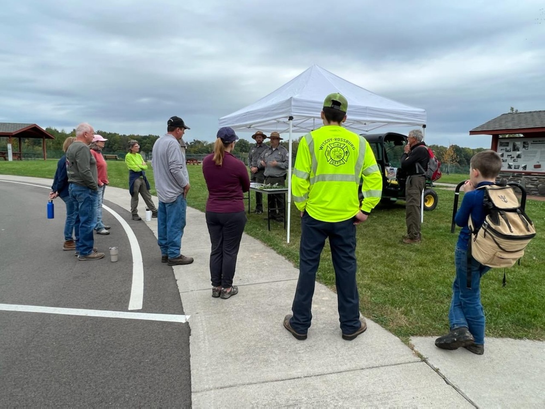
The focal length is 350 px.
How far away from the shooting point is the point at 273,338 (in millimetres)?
3211

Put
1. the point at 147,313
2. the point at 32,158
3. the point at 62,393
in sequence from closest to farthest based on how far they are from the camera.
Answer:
the point at 62,393 → the point at 147,313 → the point at 32,158

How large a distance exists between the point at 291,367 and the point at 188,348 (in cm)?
92

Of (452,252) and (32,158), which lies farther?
(32,158)

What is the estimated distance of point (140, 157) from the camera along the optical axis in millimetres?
8562

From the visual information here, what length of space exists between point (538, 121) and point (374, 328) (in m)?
17.3

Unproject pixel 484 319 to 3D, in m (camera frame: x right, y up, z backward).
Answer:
(1.78, -0.97, -2.96)

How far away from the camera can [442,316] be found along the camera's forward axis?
3578mm

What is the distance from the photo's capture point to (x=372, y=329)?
3.33 m

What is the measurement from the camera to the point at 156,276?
192 inches

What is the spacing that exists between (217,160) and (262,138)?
17.7 feet

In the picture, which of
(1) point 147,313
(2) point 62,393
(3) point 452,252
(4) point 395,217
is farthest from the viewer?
(4) point 395,217

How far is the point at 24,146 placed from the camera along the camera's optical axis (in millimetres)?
67750

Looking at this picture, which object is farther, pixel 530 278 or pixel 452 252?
pixel 452 252

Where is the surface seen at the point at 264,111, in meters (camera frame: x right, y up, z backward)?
(-0.17, 1.90, -7.20)

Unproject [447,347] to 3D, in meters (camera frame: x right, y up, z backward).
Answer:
(1.46, -1.19, -2.94)

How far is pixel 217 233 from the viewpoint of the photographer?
403cm

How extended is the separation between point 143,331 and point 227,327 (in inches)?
31.2

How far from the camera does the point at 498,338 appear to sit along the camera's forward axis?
323 centimetres

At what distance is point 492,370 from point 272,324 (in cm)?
186

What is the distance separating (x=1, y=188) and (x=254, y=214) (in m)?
12.3

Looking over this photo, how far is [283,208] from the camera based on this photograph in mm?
8211

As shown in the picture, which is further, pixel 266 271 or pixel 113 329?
pixel 266 271
